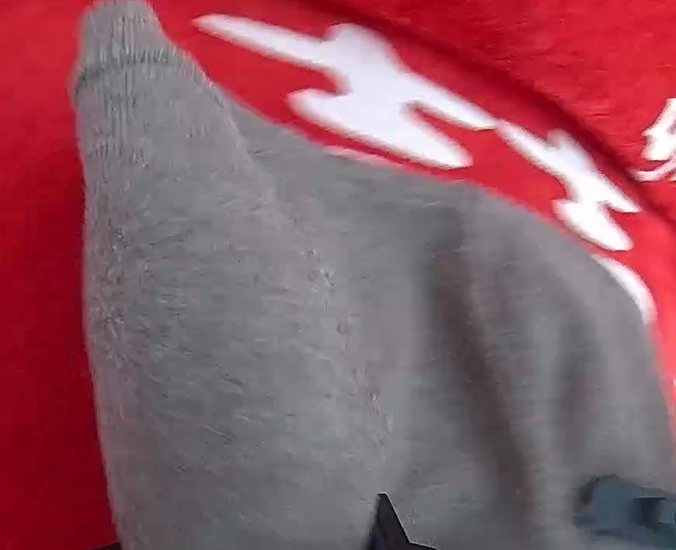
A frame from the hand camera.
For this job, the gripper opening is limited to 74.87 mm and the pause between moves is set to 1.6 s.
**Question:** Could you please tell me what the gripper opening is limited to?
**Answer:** The gripper opening is limited to 74.87 mm.

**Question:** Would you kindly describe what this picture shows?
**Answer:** A soft grey fabric item with a ribbed end lies on red cloth decorated with white shapes, with a dark pointed tip at the bottom edge.

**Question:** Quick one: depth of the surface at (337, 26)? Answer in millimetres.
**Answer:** 251

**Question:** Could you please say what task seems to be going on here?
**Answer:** Handling a grey fabric item

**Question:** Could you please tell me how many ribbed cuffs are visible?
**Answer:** One ribbed cuff

